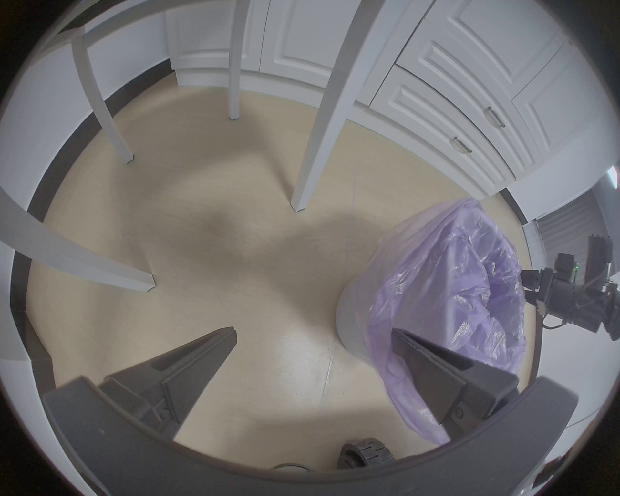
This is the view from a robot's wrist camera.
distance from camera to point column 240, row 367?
Looks like 0.234m.
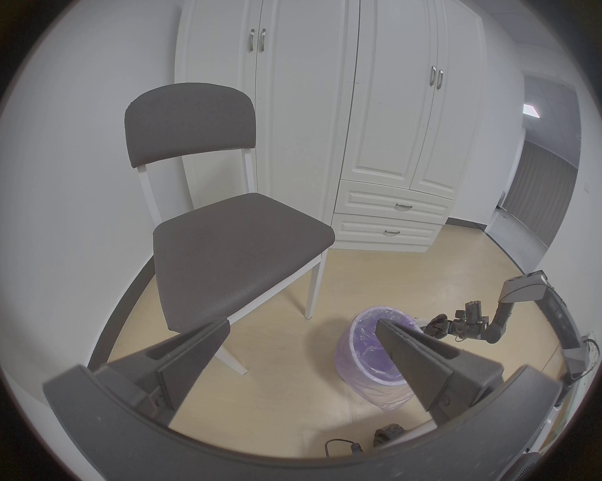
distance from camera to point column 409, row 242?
Looks like 0.976m.
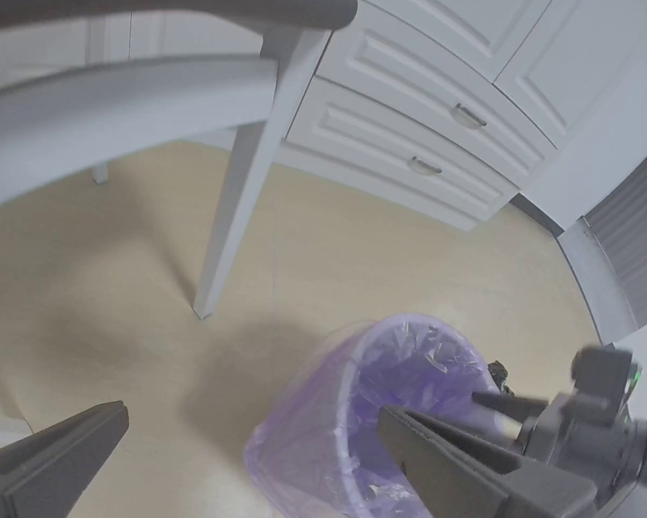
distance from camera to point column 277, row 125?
Looks like 0.184m.
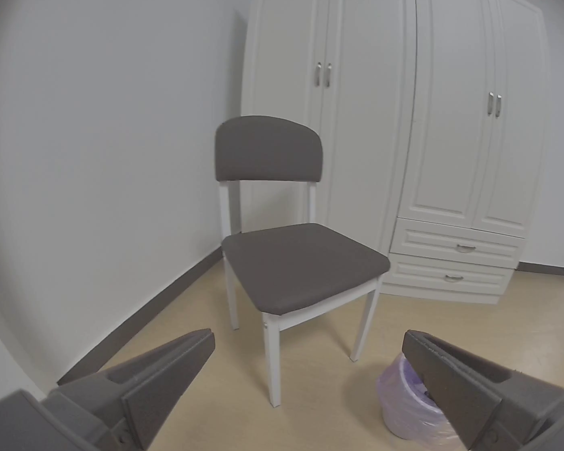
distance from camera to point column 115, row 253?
Looks like 0.665m.
